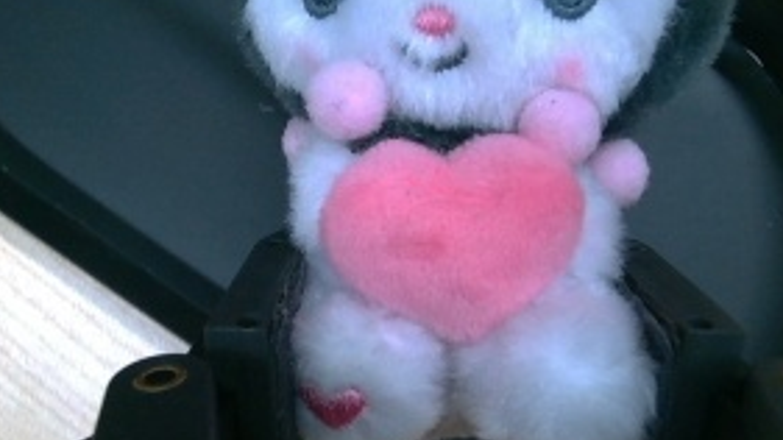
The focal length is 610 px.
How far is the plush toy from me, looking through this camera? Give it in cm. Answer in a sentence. I'd say 6.2 centimetres.
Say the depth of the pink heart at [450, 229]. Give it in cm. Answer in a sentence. Its depth is about 6.2 centimetres.
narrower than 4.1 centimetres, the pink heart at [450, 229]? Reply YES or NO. YES
